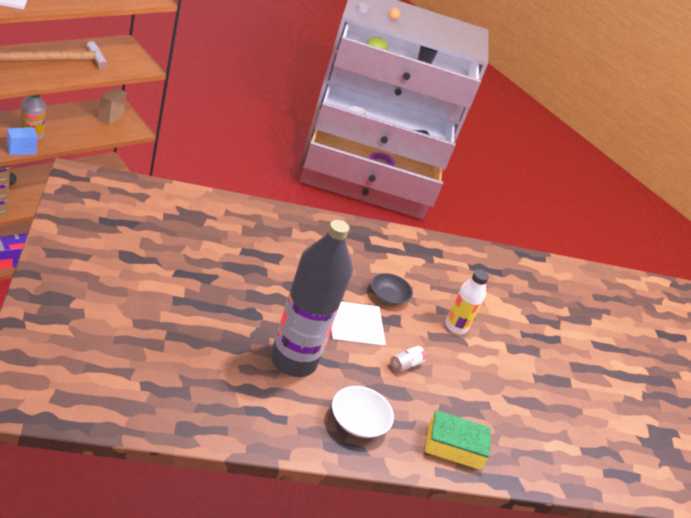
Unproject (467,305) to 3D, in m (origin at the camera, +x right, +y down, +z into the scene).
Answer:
(0.235, 0.090, 1.738)

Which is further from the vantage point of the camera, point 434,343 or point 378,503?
point 378,503

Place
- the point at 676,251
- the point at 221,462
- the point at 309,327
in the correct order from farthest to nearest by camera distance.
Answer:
the point at 676,251 → the point at 309,327 → the point at 221,462

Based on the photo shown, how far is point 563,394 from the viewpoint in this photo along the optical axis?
5.691ft

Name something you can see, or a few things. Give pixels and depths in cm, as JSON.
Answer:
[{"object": "bottle", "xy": [467, 303], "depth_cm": 173.5}, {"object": "sponge", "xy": [458, 439], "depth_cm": 151.8}]

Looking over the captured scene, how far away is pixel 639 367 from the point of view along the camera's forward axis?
1.861 metres

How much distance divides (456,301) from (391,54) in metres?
1.609

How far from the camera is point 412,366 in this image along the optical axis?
1658 millimetres

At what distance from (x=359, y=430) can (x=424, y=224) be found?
2.106 metres

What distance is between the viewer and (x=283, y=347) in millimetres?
1550

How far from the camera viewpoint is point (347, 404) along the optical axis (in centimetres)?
155.4

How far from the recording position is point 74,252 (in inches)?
65.54

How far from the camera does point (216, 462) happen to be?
140.8 centimetres

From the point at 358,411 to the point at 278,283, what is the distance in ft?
1.090

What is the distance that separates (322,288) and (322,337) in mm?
121

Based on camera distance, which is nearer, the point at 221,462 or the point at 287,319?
the point at 221,462

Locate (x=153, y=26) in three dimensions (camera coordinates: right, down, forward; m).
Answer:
(-0.890, -1.080, 4.181)

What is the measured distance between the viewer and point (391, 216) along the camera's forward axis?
354.5 centimetres
